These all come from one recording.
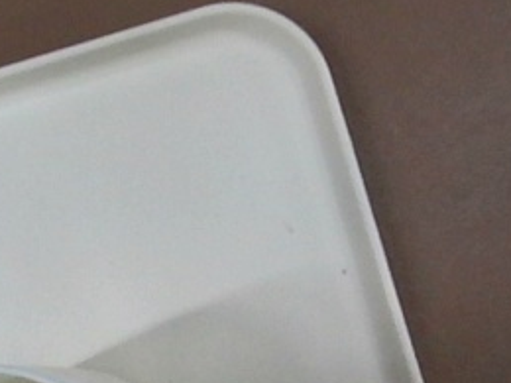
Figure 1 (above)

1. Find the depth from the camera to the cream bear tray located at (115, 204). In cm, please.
25.2 cm
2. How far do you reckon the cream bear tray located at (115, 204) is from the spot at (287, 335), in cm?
7.1 cm
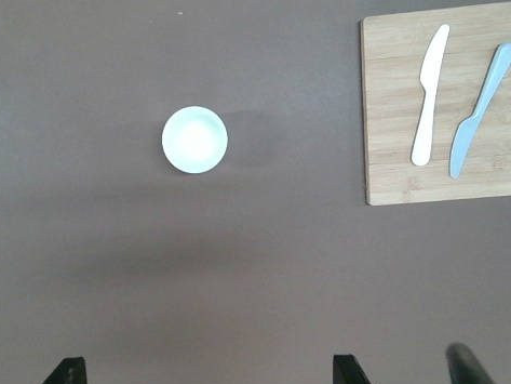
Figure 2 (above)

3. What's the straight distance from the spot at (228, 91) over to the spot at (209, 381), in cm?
42.2 cm
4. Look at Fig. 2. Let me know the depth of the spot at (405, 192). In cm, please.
55.8 cm
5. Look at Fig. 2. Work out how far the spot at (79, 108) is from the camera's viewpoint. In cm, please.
55.9 cm
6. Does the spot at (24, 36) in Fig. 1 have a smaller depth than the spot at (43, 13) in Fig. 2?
yes
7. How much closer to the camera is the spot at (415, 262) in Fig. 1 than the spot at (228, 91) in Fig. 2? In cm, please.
30.8 cm
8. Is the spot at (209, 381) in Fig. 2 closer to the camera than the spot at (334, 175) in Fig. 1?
no
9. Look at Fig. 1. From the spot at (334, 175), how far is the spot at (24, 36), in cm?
11.7 cm
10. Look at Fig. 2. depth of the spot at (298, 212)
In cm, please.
57.6 cm
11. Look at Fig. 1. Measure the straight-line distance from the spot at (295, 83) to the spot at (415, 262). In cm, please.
7.1 cm
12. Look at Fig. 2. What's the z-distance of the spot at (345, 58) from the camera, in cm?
54.8 cm
